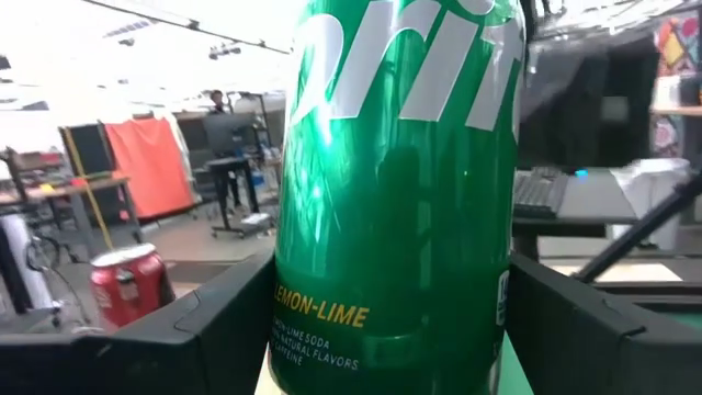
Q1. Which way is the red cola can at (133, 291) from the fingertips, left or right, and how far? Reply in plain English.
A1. The arm's lateral step to align the jaws with the red cola can at (133, 291) is 21.1 cm to the left.

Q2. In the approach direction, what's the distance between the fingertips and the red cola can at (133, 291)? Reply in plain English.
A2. The red cola can at (133, 291) lies ahead of the gripper tips, along the gripper axis, by 17.5 cm.

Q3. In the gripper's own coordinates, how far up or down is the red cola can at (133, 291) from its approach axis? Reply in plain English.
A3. The TCP, moving up or down in the gripper's frame to center on the red cola can at (133, 291), needs to go 13.1 cm down.

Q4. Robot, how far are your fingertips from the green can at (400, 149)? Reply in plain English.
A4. Distance from the claw tips to the green can at (400, 149) is estimated at 4.6 cm.

